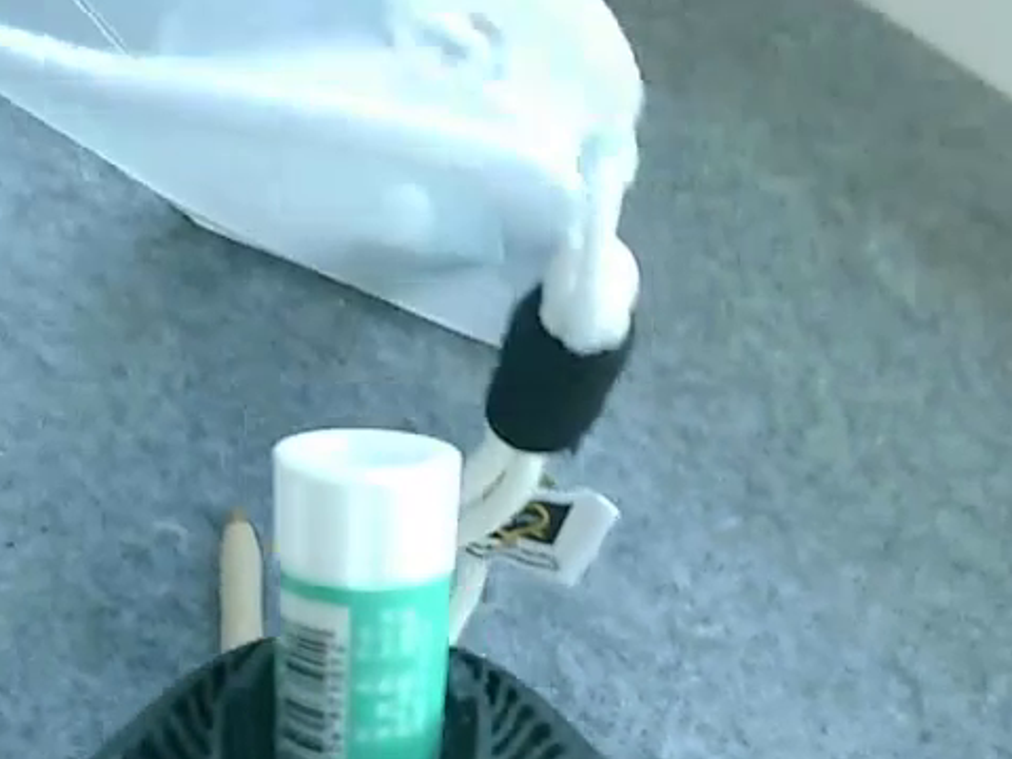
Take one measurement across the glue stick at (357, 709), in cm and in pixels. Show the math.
Real span ≈ 2.0 cm
Endpoints: (276, 709), (440, 711)
Span in the image = √((440 − 276)² + (711 − 709)²) = 164 px
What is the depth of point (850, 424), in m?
0.304
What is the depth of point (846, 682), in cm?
26.4
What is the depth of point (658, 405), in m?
0.299
